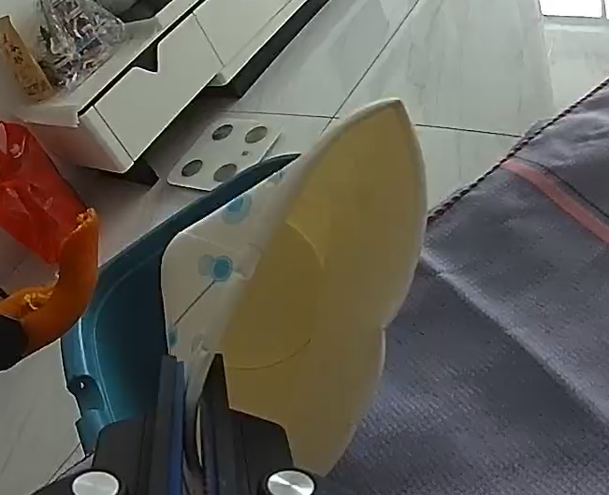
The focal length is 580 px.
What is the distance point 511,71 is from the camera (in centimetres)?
136.3

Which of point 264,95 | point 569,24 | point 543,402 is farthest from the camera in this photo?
point 264,95

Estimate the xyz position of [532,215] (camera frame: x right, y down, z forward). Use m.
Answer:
(0.076, -0.010, 0.180)

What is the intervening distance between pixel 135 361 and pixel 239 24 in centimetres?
154.6

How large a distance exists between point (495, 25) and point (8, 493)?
175.5 centimetres

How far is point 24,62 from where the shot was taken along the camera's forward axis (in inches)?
54.95

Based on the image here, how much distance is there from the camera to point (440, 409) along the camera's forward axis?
153mm

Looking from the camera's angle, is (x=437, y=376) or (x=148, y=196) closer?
(x=437, y=376)

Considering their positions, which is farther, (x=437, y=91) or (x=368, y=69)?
(x=368, y=69)

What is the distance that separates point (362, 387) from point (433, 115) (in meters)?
1.322

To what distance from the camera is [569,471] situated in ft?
0.415

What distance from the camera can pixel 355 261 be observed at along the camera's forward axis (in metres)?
0.118

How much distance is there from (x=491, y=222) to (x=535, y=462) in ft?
0.268

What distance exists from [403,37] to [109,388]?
1.585 meters

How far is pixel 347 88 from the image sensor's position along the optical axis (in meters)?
1.576

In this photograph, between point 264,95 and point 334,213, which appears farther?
point 264,95

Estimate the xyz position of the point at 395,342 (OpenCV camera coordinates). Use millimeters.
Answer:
(28, 29, 173)

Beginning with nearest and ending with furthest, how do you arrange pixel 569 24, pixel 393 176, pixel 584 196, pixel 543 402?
pixel 393 176
pixel 543 402
pixel 584 196
pixel 569 24

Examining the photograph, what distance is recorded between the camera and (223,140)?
1.606 metres

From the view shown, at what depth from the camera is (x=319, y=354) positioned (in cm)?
12.3

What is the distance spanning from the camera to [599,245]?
0.163 m

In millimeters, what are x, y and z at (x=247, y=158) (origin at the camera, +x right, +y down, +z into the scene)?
(-148, -234, 1503)
